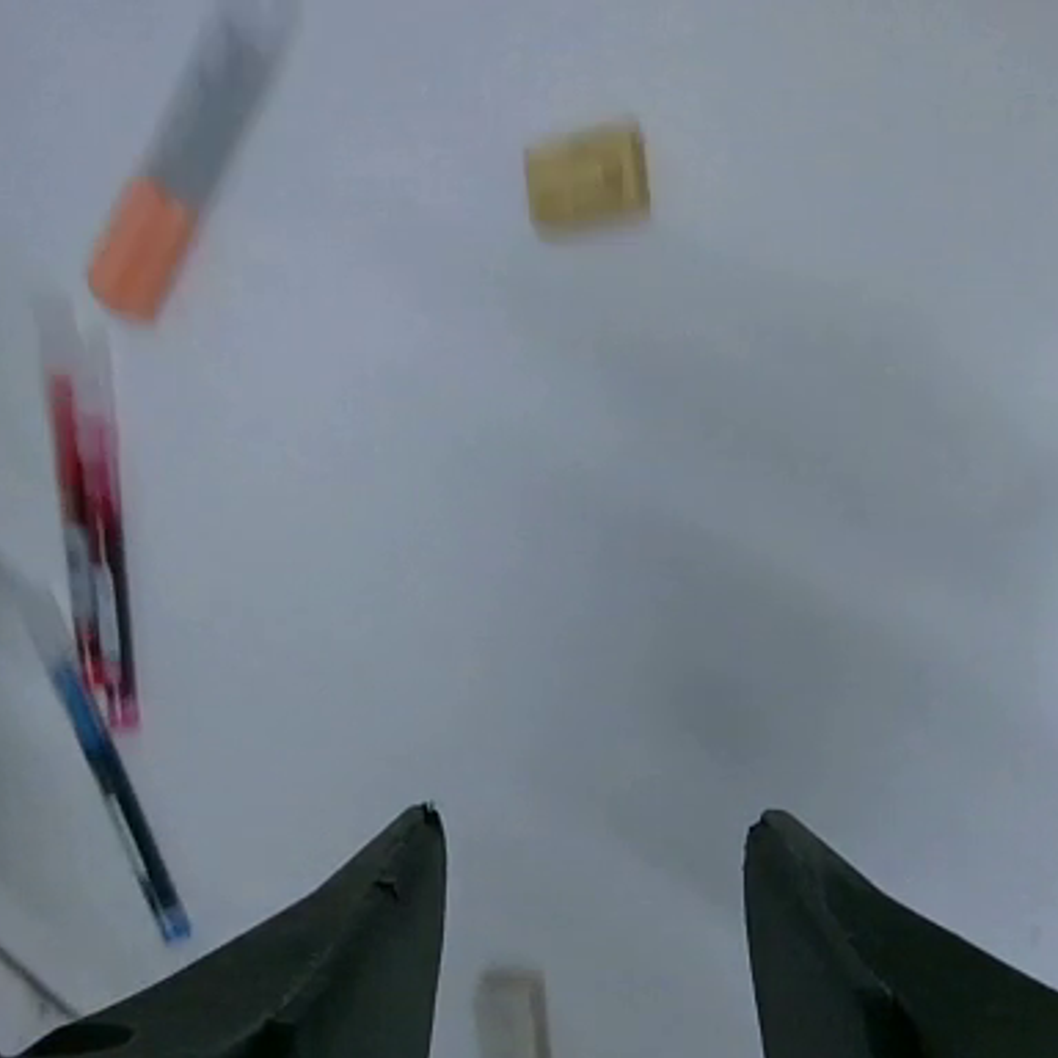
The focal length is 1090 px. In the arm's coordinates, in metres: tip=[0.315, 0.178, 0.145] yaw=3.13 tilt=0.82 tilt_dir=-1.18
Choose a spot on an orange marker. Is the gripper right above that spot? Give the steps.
Orange marker: at (150, 232)
Where the gripper would land: (830, 684)
Offset right in the image ≈ -0.222 m
Offset up in the image ≈ 0.140 m
Image right, in the arm's axes = (cos(yaw), sin(yaw)) = (cos(3.13), sin(3.13)) = (-1.000, 0.012)
Image up, in the arm's axes = (-sin(yaw), cos(yaw)) = (-0.012, -1.000)
Move = offset right × image right + offset up × image up = -0.222 × (-1.000, 0.012) + 0.140 × (-0.012, -1.000) = (0.220, -0.143) m
Goal = tip + move = (0.315, 0.178) + (0.220, -0.143) = (0.535, 0.035) m
Length of the move = √(0.220² + (-0.143)²) = 0.262 m
Lined up (within 0.02 m)? 0.262 ≥ 0.02, so no
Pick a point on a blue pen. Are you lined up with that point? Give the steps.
Blue pen: at (48, 626)
Where the gripper would land: (830, 684)
Offset right in the image ≈ -0.293 m
Offset up in the image ≈ 0.009 m
Image right, in the arm's axes = (cos(yaw), sin(yaw)) = (cos(3.13), sin(3.13)) = (-1.000, 0.012)
Image up, in the arm's axes = (-sin(yaw), cos(yaw)) = (-0.012, -1.000)
Move = offset right × image right + offset up × image up = -0.293 × (-1.000, 0.012) + 0.009 × (-0.012, -1.000) = (0.293, -0.013) m
Goal = tip + move = (0.315, 0.178) + (0.293, -0.013) = (0.608, 0.165) m
Length of the move = √(0.293² + (-0.013)²) = 0.293 m
Lined up (within 0.02 m)? 0.293 ≥ 0.02, so no
